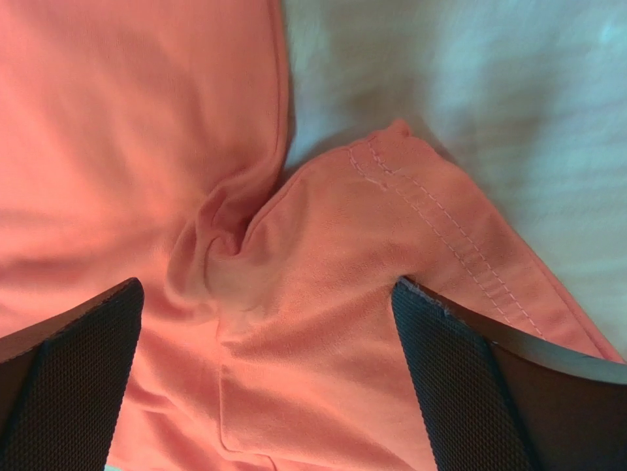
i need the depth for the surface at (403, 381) about 159mm
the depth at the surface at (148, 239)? about 159mm
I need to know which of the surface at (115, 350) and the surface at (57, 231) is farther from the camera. the surface at (57, 231)
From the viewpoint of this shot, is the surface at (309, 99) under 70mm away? no
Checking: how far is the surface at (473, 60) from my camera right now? about 112mm
